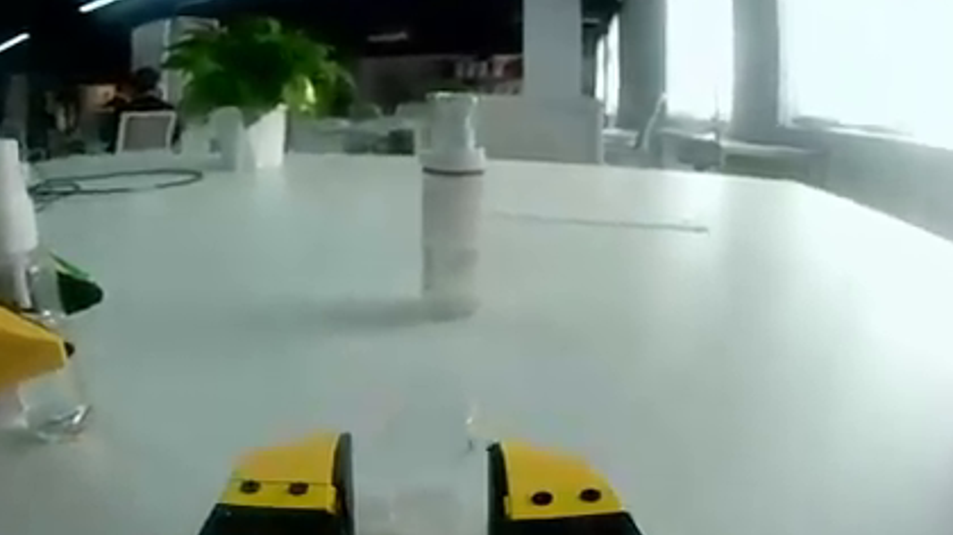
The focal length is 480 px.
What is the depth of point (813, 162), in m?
1.313
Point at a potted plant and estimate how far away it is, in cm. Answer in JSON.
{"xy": [252, 66], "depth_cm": 80.1}
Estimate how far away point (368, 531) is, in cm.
11.3
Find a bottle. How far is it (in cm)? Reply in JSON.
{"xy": [454, 162], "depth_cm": 25.1}
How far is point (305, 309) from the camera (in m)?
0.269
